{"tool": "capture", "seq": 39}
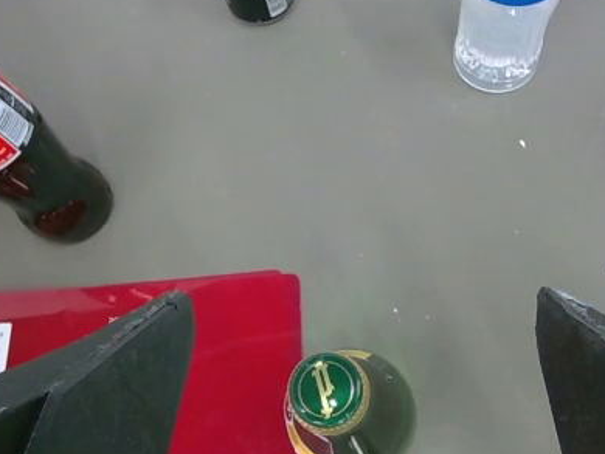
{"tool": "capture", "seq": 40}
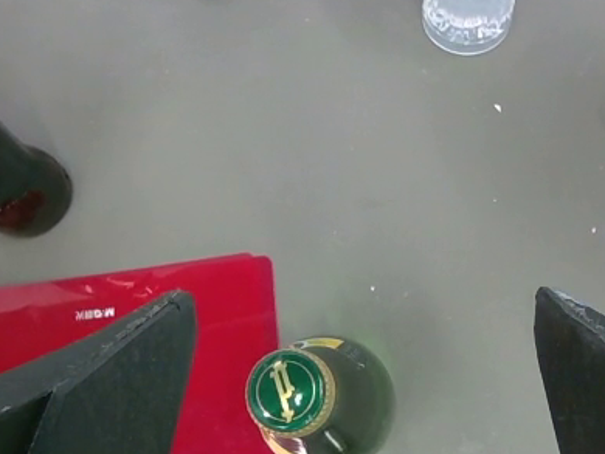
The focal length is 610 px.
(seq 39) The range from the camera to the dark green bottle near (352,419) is 20.3 centimetres.
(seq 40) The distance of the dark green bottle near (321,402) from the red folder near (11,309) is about 29.2 centimetres.
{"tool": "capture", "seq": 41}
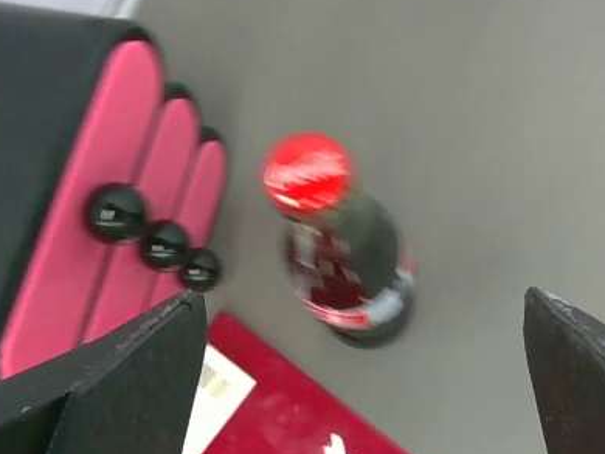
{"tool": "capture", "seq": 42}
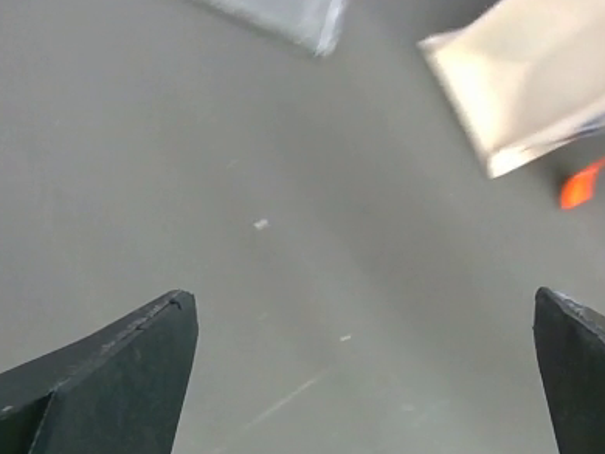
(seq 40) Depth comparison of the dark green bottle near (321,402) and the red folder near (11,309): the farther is the red folder.
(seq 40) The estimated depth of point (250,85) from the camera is 44.4 centimetres.
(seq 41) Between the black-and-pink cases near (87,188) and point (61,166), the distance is 1.7 centimetres.
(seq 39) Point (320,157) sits 44.6 centimetres from the camera.
